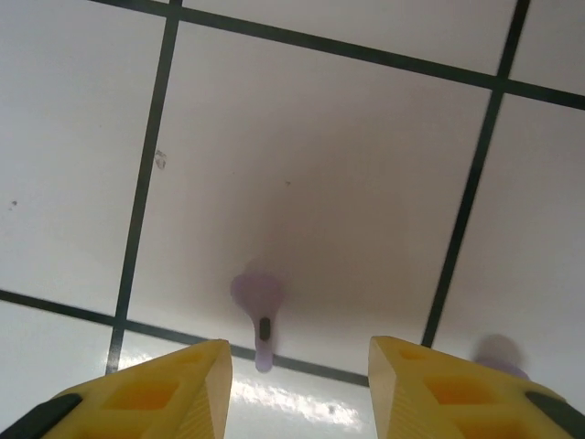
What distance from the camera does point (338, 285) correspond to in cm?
11.5

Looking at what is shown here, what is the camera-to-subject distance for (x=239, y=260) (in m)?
0.115

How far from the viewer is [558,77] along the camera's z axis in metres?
0.106

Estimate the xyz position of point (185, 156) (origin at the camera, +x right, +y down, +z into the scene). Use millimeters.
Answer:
(-33, -19, 112)

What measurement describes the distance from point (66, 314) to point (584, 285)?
0.168 m

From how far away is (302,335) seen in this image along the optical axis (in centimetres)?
11.7

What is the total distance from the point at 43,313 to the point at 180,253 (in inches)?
2.06

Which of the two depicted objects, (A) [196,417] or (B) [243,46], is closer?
(A) [196,417]

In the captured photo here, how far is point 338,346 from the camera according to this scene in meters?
0.117

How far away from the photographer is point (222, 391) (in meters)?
0.083

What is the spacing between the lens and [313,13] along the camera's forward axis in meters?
0.107

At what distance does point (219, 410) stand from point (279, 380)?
42mm

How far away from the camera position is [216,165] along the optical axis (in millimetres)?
112

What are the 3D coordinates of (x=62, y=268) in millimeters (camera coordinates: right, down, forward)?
(-76, 16, 118)

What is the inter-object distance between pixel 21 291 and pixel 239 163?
0.280ft

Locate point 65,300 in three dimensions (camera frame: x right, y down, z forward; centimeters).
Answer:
(-7.6, 2.7, 11.9)

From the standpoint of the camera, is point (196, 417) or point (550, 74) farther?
point (550, 74)

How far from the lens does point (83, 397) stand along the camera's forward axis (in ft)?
0.206

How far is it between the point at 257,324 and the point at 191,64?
0.273 feet

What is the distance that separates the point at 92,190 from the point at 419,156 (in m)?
0.103
